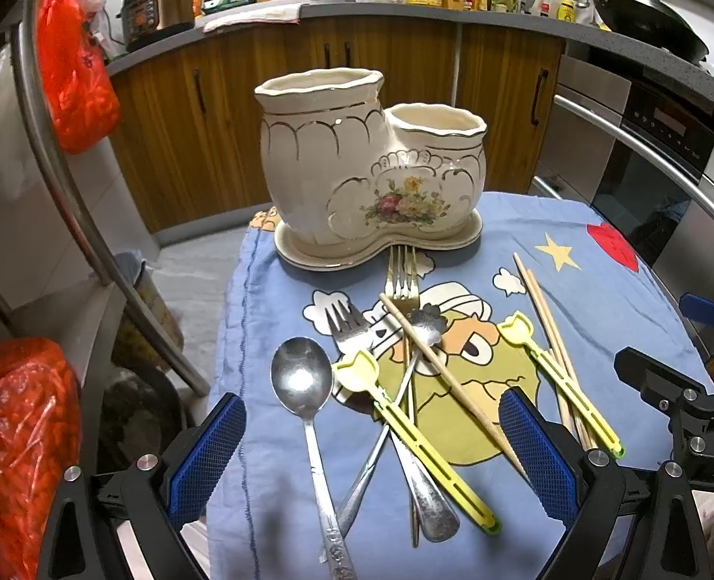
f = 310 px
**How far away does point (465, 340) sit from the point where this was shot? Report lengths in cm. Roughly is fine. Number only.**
21

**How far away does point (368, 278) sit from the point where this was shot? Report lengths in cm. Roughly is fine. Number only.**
26

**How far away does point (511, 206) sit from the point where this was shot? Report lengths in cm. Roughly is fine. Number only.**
32

